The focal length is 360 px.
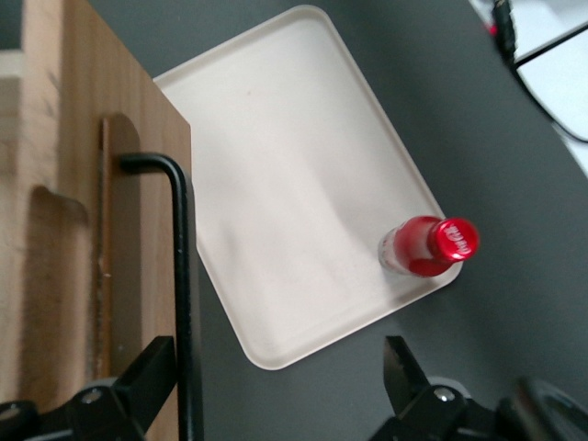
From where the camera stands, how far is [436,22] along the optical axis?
1.441 feet

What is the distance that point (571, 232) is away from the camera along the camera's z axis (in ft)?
1.314

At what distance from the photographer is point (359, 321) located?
0.404 m

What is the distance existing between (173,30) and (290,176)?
0.254 metres

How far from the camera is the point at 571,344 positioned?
386 millimetres

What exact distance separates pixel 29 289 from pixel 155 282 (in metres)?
0.071

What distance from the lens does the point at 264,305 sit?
1.354 ft

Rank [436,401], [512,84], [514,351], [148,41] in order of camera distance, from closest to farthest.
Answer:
1. [436,401]
2. [514,351]
3. [512,84]
4. [148,41]

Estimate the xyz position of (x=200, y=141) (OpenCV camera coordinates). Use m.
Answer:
(-0.121, -0.099, 0.441)

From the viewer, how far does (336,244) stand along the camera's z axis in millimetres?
415

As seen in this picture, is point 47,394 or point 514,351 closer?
point 47,394

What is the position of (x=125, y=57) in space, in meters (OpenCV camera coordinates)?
(-0.087, -0.082, 0.176)

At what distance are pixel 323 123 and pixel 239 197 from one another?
0.137m

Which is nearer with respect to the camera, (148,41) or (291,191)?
(291,191)

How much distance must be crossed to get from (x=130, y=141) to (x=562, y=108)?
475 millimetres

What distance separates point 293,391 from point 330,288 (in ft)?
0.408

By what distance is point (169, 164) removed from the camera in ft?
0.513

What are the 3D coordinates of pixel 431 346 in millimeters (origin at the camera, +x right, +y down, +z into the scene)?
(150, 141, 396)

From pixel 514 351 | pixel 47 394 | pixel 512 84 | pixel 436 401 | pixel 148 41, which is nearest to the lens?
pixel 436 401

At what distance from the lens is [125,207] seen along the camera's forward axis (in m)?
0.160

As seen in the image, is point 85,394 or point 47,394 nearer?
point 85,394

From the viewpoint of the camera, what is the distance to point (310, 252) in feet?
1.366

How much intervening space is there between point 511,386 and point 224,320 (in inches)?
12.94
